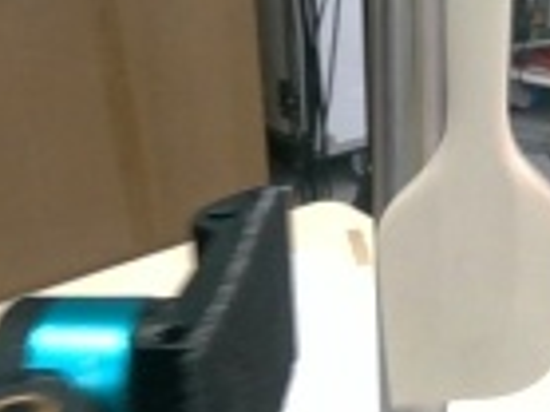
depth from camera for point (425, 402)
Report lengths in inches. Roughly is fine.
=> 8 inches
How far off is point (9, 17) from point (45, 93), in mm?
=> 169 millimeters
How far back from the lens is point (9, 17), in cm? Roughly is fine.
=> 185 centimeters
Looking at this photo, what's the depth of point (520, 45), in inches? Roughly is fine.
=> 115 inches
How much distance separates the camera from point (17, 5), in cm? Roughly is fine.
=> 186 centimeters
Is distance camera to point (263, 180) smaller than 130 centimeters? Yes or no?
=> no
